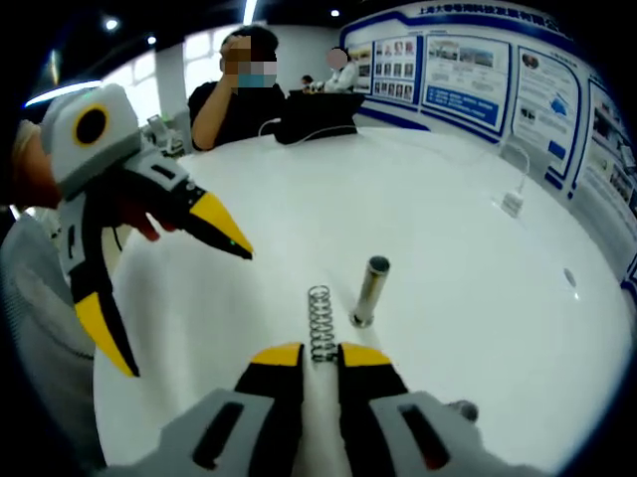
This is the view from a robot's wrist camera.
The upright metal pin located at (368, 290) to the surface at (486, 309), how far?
12.4cm.
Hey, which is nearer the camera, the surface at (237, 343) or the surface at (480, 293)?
The surface at (237, 343).
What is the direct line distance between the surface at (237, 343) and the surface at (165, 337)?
6.4cm.
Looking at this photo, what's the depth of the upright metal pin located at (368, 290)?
10.7cm.
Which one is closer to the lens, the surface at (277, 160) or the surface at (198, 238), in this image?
The surface at (198, 238).
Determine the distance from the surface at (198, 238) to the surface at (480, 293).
23.0cm.
